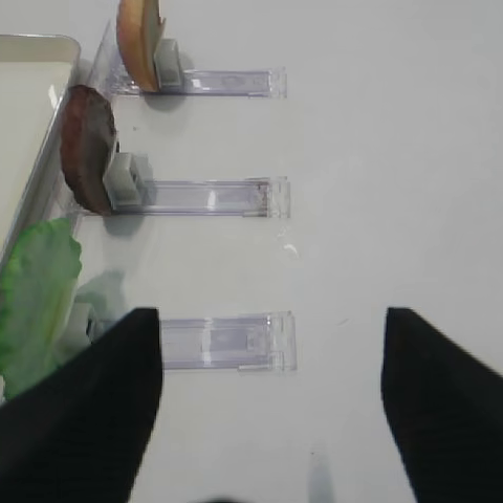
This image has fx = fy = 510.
**Question:** How far does the hand need to go straight ahead to be even with the loose lettuce leaf at 35,293 (cm)?
**Answer:** Roughly 13.6 cm

**Question:** Is the gripper currently to the right of the loose lettuce leaf at 35,293, so that it must move left?
**Answer:** Yes

